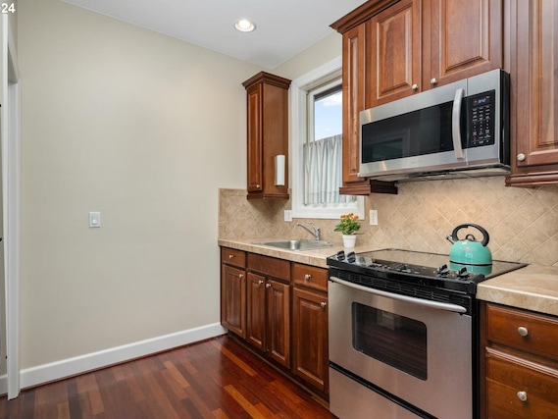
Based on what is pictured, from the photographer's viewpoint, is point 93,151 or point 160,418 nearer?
point 160,418

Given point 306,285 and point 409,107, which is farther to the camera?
point 306,285

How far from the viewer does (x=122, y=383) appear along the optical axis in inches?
92.6

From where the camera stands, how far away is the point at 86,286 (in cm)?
255

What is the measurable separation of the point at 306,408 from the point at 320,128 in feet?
7.71

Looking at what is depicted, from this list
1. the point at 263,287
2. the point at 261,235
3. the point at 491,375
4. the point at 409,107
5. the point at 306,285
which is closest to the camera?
the point at 491,375

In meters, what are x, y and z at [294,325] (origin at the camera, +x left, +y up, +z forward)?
(-0.11, -0.79, 2.23)

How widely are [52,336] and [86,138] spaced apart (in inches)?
58.3

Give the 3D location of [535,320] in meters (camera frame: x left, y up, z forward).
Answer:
(-0.92, -0.40, 1.16)

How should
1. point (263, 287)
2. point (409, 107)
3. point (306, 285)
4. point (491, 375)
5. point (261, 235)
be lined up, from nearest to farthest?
point (491, 375)
point (409, 107)
point (306, 285)
point (263, 287)
point (261, 235)

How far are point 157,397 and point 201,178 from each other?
5.94 ft

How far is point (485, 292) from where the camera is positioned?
4.20ft

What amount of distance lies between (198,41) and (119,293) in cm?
233

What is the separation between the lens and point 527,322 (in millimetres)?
1175

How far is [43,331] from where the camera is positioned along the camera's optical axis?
238 centimetres

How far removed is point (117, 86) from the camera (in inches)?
105

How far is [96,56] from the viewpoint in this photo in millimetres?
2593

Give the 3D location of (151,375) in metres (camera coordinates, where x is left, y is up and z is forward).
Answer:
(0.95, -1.23, 2.45)

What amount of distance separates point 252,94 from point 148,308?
7.32ft

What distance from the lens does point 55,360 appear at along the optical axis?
2414 mm

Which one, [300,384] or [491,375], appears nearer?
[491,375]

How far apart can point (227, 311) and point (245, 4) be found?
2.60m

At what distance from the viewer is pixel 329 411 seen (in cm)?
198
